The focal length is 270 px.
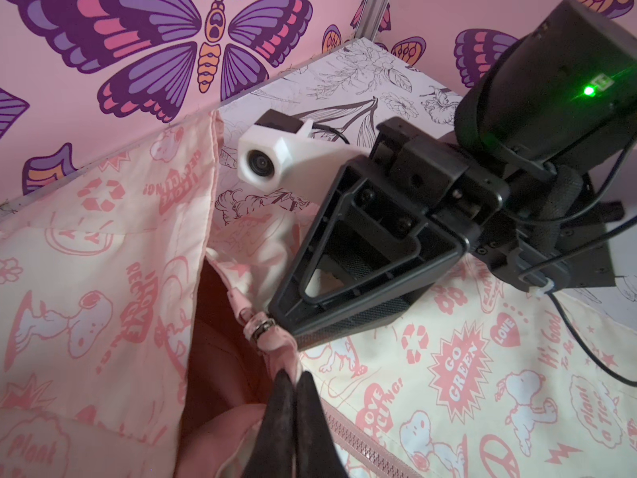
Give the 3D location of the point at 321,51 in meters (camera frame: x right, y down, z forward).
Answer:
(0.004, -0.325, 0.491)

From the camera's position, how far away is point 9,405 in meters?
0.135

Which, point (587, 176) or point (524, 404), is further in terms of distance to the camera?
point (524, 404)

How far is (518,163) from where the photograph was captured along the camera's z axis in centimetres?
14.7

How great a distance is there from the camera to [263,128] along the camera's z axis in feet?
0.532

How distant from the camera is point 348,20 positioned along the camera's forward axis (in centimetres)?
51.2

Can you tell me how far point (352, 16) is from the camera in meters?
0.516

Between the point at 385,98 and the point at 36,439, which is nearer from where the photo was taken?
the point at 36,439

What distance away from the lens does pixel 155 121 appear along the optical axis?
0.971ft

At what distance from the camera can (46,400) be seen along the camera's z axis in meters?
0.139

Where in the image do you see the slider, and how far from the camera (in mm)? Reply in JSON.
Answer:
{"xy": [260, 328], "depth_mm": 117}

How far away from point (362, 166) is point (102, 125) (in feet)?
0.902

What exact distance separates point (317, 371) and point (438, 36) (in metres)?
0.613

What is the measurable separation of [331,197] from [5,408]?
0.682 ft

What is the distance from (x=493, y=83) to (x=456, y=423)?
0.220 m

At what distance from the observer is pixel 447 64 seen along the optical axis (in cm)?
55.0

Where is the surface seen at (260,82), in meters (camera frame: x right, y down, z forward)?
(-0.090, -0.225, 0.402)

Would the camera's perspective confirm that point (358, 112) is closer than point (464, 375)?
No
